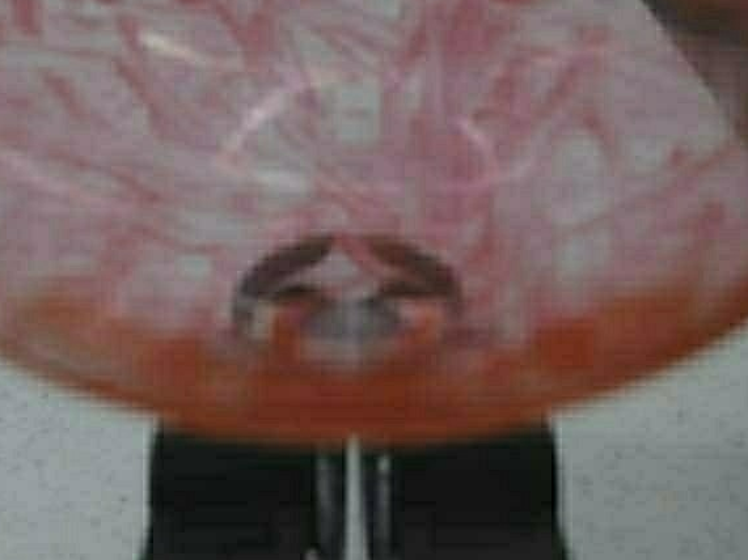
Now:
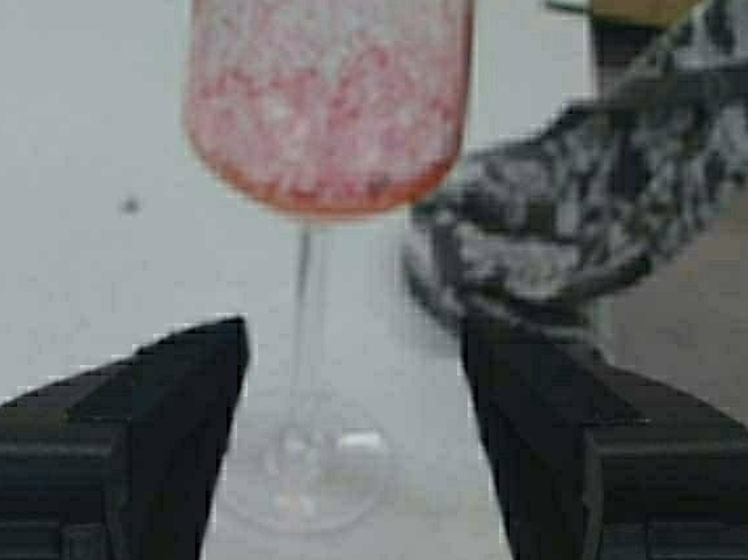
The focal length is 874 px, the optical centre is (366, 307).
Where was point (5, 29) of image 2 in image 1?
out of view
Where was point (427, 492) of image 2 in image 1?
out of view
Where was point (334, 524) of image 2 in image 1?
out of view
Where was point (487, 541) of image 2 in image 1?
out of view
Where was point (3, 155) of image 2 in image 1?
out of view
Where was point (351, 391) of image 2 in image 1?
out of view
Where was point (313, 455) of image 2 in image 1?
out of view
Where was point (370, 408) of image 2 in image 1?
out of view
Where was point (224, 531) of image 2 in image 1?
out of view
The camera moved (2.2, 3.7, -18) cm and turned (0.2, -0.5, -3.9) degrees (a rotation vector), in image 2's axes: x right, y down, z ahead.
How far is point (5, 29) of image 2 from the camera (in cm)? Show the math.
Same point in image 1: out of view, so can't triangulate
Depth ≈ 60.3 cm
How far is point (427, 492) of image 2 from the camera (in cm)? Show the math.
Same point in image 1: out of view, so can't triangulate
Depth ≈ 30.2 cm
